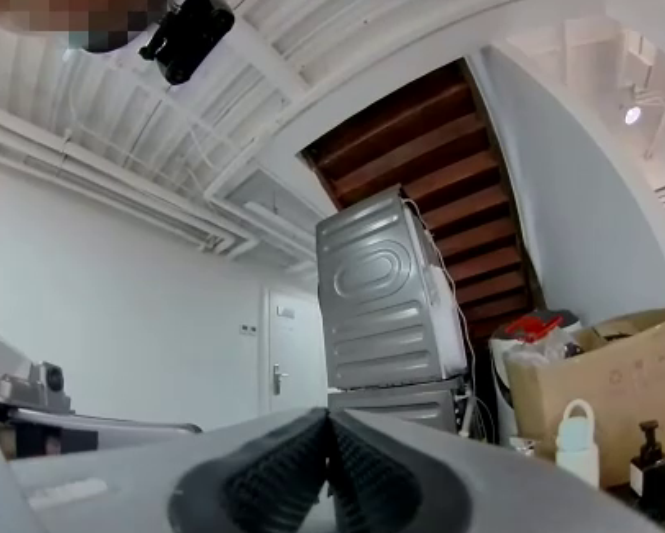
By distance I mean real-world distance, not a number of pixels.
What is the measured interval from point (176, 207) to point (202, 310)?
94.4cm

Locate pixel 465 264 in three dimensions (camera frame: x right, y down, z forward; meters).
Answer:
(1.196, -0.025, 2.081)

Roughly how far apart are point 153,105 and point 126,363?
184.1cm

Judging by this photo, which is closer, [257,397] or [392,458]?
[392,458]

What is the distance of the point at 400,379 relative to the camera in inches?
32.59

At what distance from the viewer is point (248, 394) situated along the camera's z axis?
214.7 cm

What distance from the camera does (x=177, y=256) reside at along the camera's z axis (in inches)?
81.02

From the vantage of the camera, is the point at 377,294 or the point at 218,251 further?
the point at 218,251

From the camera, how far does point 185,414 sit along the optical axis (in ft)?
5.28

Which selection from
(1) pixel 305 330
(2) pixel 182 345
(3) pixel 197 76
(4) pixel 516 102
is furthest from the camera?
(1) pixel 305 330

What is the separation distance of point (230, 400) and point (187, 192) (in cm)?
195.7

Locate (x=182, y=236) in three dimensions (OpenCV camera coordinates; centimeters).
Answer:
(-138.1, -28.8, 207.6)

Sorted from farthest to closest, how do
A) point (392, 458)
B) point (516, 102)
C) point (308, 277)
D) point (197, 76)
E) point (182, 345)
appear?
point (308, 277) > point (182, 345) > point (197, 76) > point (516, 102) > point (392, 458)

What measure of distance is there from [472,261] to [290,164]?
172.5 centimetres

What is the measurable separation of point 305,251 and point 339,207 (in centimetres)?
89.3

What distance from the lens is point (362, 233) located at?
1.13 meters

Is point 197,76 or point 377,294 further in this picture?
point 197,76

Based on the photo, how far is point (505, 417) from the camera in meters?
1.07

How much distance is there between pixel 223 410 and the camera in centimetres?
188.5

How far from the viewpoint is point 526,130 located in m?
1.17

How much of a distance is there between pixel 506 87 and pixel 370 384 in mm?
1770

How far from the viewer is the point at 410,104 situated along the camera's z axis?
4.834 feet

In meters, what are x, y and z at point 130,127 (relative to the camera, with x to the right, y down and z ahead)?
(-1.480, -1.060, 1.402)
